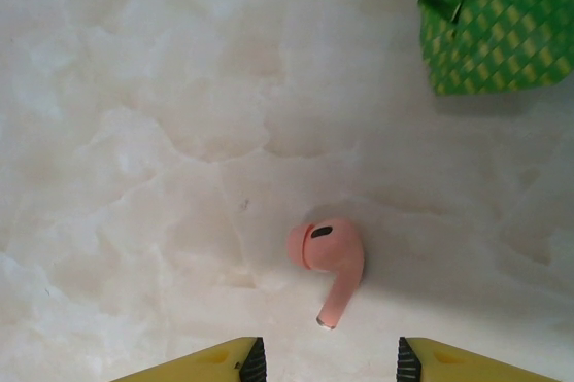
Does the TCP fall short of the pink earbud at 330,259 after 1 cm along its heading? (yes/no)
yes
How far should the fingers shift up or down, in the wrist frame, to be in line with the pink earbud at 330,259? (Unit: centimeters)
up 1.0 cm
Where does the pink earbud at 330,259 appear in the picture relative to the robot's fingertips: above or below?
above
